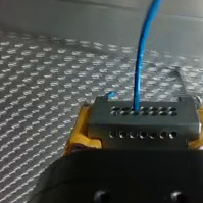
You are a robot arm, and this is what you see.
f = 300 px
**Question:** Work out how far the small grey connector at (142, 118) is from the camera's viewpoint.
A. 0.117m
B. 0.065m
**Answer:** A

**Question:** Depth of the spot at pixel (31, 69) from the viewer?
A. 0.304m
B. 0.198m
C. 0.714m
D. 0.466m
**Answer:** D

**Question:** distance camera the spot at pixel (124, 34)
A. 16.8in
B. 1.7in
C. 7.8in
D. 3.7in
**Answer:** A

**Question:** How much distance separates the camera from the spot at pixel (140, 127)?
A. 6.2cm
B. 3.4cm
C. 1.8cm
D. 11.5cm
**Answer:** D

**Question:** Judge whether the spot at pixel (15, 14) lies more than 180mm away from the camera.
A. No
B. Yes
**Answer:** B

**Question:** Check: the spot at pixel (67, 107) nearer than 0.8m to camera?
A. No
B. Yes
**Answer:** B

